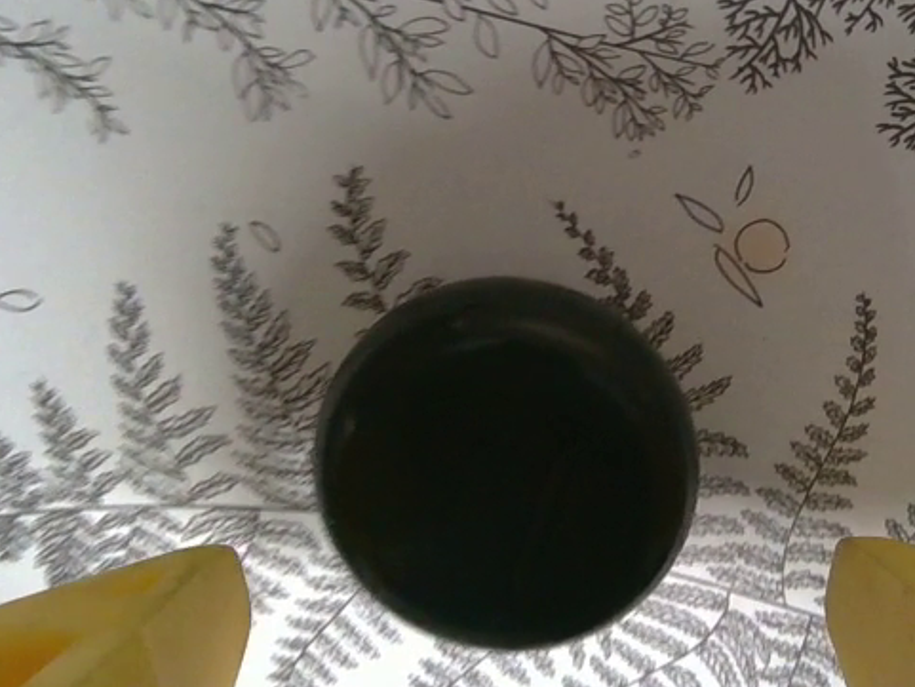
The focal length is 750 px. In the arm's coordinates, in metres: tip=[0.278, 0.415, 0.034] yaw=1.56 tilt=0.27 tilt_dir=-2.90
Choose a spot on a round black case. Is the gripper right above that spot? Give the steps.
Round black case: pixel (506, 455)
Going straight down, the gripper lands at: (538, 575)
Gap right in the picture ≈ -0.003 m
Gap up in the picture ≈ 0.017 m
Picture right, in the arm's axes = (cos(yaw), sin(yaw)) = (cos(1.56), sin(1.56)) = (0.011, 1.000)
Picture up, in the arm's axes = (-sin(yaw), cos(yaw)) = (-1.000, 0.011)
Move = gap right × picture right + gap up × picture up = -0.003 × (0.011, 1.000) + 0.017 × (-1.000, 0.011) = (-0.017, -0.003) m
Target = tip + move = (0.278, 0.415) + (-0.017, -0.003) = (0.261, 0.412) m
Distance to move = √((-0.017)² + (-0.003)²) = 0.017 m
Lined up (within 0.02 m)? 0.017 < 0.02, so yes
